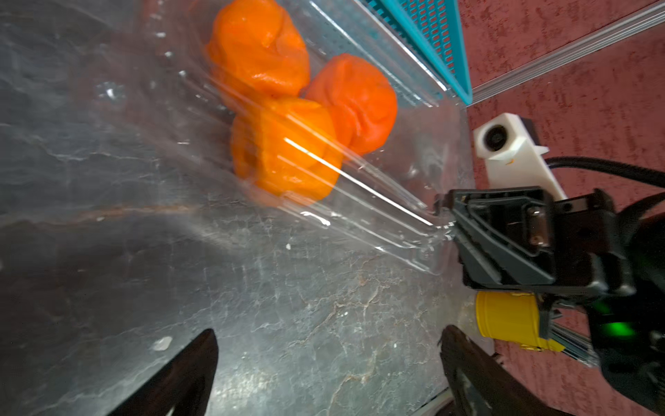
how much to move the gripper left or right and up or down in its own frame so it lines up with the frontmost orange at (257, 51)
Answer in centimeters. 4.3 cm to the left; 10.2 cm up
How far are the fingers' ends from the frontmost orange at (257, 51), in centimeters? approx 15.0 cm
